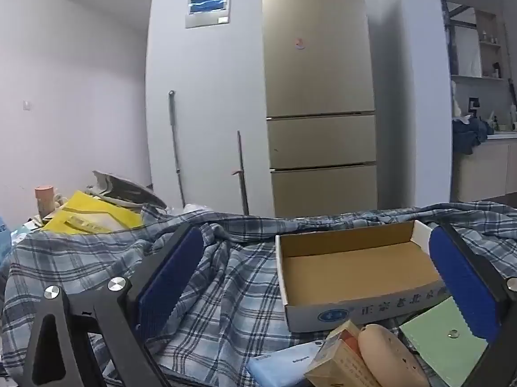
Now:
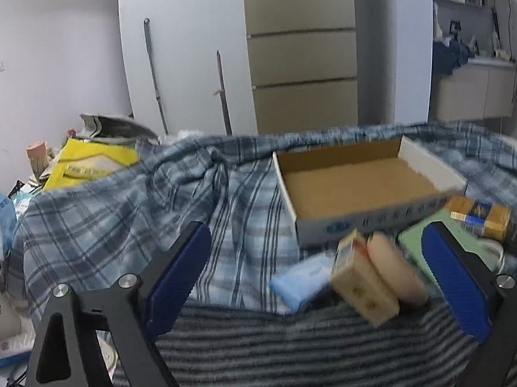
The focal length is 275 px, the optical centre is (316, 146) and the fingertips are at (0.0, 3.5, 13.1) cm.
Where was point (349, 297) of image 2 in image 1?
out of view
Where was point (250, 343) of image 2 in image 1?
out of view
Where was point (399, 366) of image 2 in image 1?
out of view
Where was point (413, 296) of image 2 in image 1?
out of view
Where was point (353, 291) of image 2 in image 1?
out of view
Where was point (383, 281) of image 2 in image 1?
[372, 377]
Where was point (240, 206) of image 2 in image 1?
[235, 285]
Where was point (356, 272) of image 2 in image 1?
[337, 368]
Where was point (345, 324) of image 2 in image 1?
out of view
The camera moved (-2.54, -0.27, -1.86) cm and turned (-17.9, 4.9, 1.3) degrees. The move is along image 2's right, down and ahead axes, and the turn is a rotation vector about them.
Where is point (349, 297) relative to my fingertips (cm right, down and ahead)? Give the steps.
Same point in image 1: out of view, so can't triangulate
Depth ≈ 17.3 cm
Right of the camera ≈ 2.4 cm
Down from the camera ≈ 10.7 cm
Offset = (right, down, depth) − fingertips = (2.4, 10.7, 17.3) − (0.0, 3.5, 13.1) = (2.4, 7.2, 4.2) cm
Would closing now pinch that exact spot? no
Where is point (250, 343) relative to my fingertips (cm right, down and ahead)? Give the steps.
Same point in image 1: out of view, so can't triangulate
Depth ≈ 15.3 cm
Right of the camera ≈ -4.6 cm
Down from the camera ≈ 13.9 cm
Offset = (right, down, depth) − fingertips = (-4.6, 13.9, 15.3) − (0.0, 3.5, 13.1) = (-4.6, 10.4, 2.2) cm
Would closing now pinch that exact spot? no
